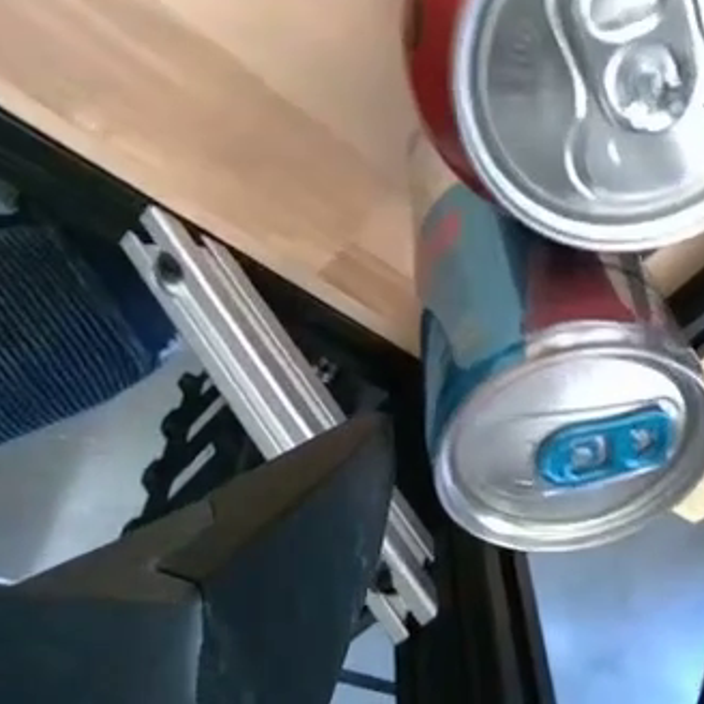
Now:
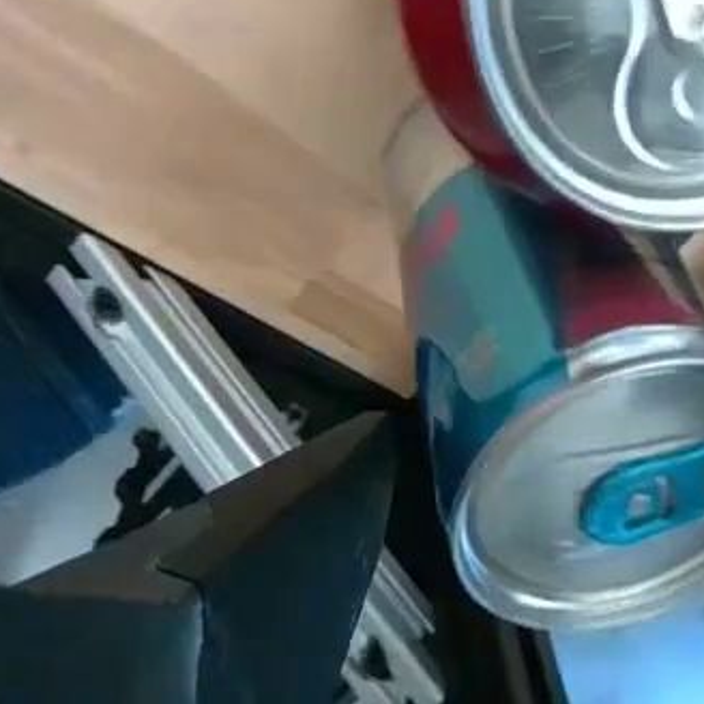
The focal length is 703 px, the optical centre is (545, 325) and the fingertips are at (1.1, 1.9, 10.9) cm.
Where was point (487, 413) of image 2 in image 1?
[466, 378]
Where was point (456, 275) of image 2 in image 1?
[452, 265]
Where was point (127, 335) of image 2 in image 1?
[185, 294]
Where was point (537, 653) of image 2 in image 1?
[515, 572]
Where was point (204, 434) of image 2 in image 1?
[248, 381]
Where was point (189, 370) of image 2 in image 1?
[237, 327]
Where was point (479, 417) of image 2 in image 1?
[461, 380]
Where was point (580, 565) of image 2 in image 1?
[538, 500]
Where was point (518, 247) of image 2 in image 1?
[505, 247]
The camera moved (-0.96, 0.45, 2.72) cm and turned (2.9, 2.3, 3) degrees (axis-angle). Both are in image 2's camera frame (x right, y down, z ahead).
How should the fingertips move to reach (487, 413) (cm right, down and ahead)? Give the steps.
In image 1: (466, 378)
Lens distortion: small
Corrected for the turn = (466, 378) rotated by (-2.9, -2.3, -3) degrees = (441, 419)
Disparity in x = 441 − 487 = -46 px
Pixels from centre = 441 − 545 = -104 px
Depth = (focal length × move right − pixels from centre × move ahead) ÷ disparity = (703 × (-0.96) − (-104) × 2.72) ÷ (-46) = (-674.88 − (-282.88)) ÷ (-46) = -392 ÷ (-46) = 8.5 cm
Right of the camera = (x − centre x) × depth ÷ focal length = (487 − 545) × 8.5 ÷ 703 = -0.7 cm
Down from the camera = (y − centre y) × depth ÷ focal length = (413 − 325) × 8.5 ÷ 703 = 1.1 cm
From the fingertips = (right, down, depth) − fingertips = (-0.7, 1.1, 8.5) − (1.1, 1.9, 10.9) = (-1.8, -0.8, -2.4) cm
Between the fingers? maybe
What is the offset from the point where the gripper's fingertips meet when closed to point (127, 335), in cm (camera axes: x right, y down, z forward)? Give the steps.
In image 1: (185, 294)
Lens distortion: small
Corrected for the turn = (185, 294) rotated by (-2.9, -2.3, -3) degrees = (149, 349)
Disparity in x = 149 − 127 = 22 px
Pixels from centre = 149 − 545 = -396 px
Depth = (focal length × move right − pixels from centre × move ahead) ÷ disparity = (703 × (-0.96) − (-396) × 2.72) ÷ 22 = (-674.88 − (-1077.12)) ÷ 22 = 402.24 ÷ 22 = 18.3 cm
Right of the camera ≈ -11.0 cm
Down from the camera ≈ 0.3 cm
From the fingertips = (right, down, depth) − fingertips = (-11.0, 0.3, 18.3) − (1.1, 1.9, 10.9) = (-12.1, -1.6, 7.4) cm
Between the fingers? no
